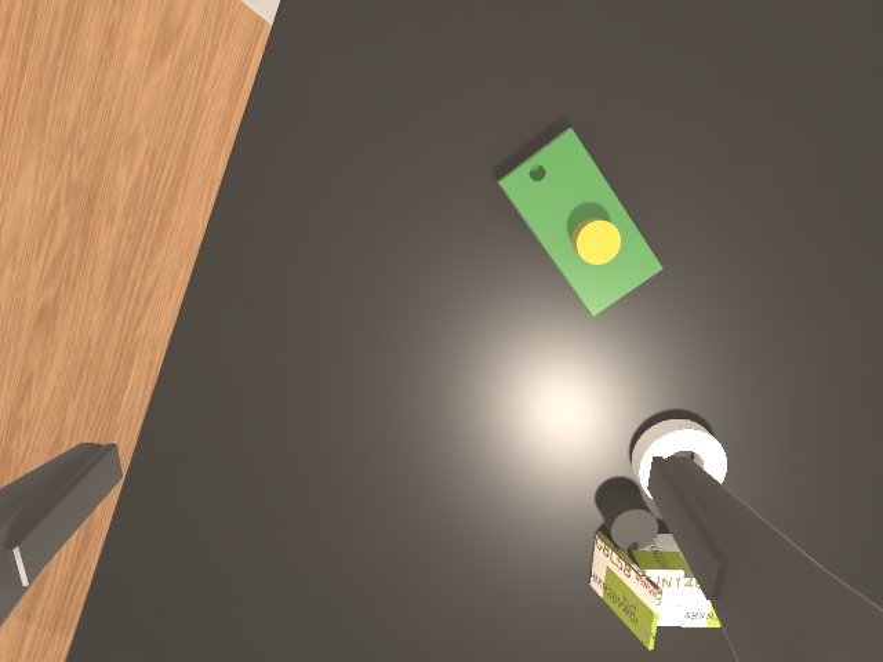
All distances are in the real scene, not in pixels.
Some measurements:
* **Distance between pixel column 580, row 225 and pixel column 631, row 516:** 22 centimetres
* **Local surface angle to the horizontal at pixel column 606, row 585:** 69°
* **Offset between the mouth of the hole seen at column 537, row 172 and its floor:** 1 centimetre
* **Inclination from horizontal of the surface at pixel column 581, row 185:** 0°
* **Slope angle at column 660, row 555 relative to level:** 90°
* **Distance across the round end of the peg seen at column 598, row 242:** 3 centimetres
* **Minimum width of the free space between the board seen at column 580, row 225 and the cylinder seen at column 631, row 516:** 15 centimetres
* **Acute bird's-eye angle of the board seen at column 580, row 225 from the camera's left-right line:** 53°
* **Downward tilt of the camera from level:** 74°
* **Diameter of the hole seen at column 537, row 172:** 1 centimetre
